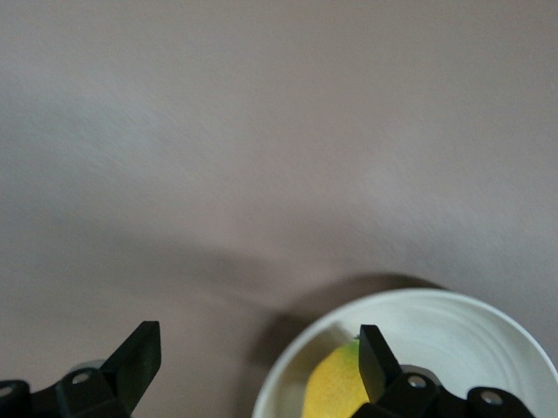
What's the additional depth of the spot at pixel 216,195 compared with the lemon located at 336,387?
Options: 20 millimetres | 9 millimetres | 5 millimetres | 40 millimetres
40 millimetres
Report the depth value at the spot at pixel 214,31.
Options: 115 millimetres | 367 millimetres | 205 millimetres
205 millimetres
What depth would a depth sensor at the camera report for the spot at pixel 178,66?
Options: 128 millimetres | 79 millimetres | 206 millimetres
206 millimetres
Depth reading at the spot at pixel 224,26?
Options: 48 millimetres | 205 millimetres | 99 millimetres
205 millimetres
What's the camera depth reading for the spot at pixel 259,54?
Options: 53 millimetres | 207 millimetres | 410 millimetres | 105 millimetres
207 millimetres
